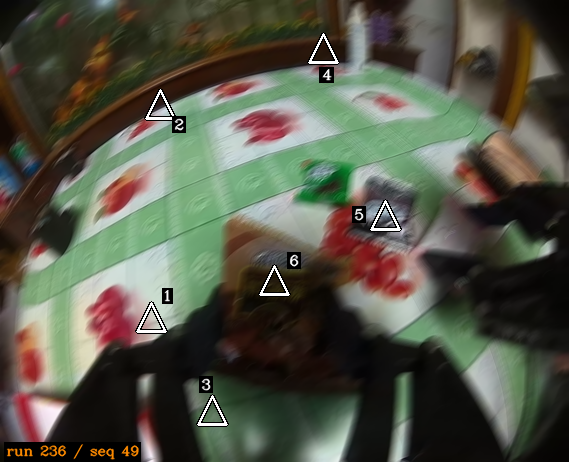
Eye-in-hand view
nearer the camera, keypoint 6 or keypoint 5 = keypoint 6
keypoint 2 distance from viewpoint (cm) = 81.3
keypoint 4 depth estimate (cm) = 86.0
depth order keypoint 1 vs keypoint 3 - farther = keypoint 1
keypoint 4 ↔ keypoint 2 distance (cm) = 90.2
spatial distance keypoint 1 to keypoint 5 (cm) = 18.4
